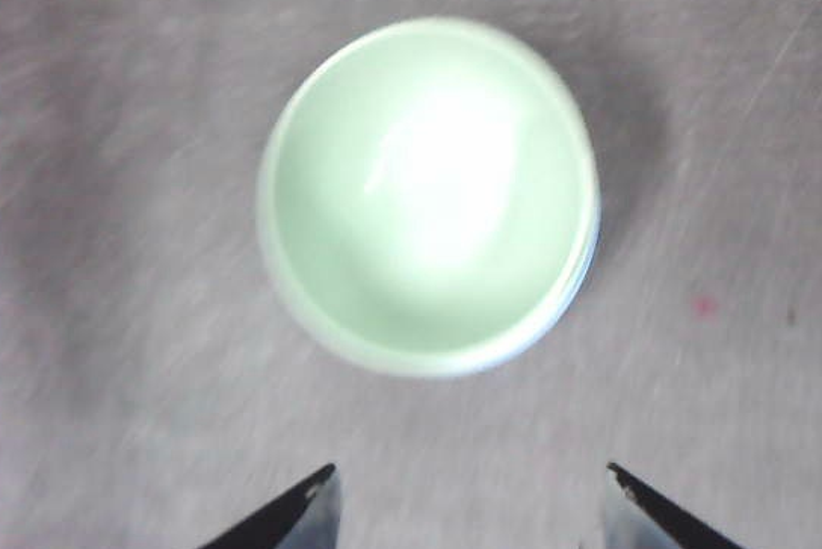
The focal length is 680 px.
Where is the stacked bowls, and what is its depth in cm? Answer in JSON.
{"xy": [432, 195], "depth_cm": 33.3}
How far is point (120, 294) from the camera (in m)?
0.394
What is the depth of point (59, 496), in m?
0.396
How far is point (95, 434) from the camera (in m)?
0.392
